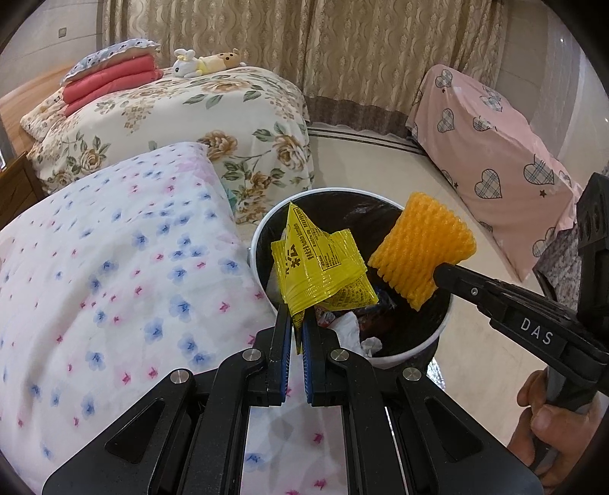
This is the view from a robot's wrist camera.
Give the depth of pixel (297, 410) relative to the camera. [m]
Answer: Pixel (297, 410) sits about 0.104 m away.
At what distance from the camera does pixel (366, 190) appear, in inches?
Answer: That's 44.1 in.
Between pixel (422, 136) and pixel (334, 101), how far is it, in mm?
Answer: Approximately 754 mm.
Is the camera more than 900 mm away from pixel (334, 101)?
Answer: Yes
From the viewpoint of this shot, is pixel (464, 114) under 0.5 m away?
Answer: No
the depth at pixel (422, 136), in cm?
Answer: That's 148.0 cm.
